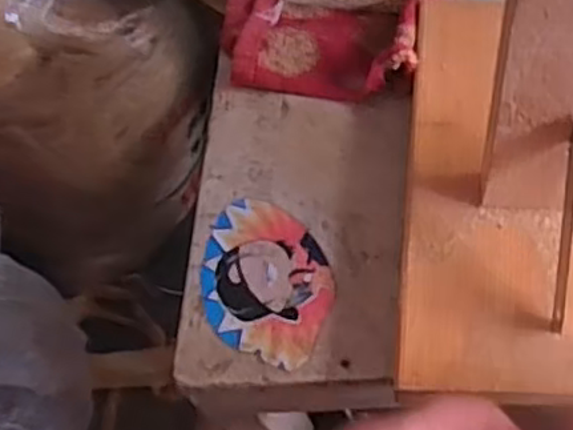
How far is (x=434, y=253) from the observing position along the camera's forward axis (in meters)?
0.362

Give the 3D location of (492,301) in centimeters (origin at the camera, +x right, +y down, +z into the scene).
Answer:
(9.4, 3.9, 35.0)

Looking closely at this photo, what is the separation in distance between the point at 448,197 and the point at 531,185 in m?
0.045

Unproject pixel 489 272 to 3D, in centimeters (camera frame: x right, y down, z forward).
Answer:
(9.4, 2.6, 35.5)

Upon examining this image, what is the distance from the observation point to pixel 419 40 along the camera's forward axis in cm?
41.0

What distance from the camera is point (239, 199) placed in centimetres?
41.5

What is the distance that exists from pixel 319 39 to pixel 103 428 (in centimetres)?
51.1

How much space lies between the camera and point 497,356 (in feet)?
1.116

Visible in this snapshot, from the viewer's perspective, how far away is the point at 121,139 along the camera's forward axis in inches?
27.13

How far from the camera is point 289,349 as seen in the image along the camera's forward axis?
0.381 metres

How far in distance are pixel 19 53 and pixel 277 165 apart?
0.283 meters

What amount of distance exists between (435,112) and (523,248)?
0.279 feet

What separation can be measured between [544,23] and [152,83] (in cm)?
47.8

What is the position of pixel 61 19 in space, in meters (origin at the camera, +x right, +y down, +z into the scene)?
(-0.155, -0.142, 0.606)

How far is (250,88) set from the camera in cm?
44.0

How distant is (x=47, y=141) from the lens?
677mm

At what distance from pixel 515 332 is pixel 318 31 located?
20.0cm

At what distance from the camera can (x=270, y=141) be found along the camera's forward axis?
0.428 meters
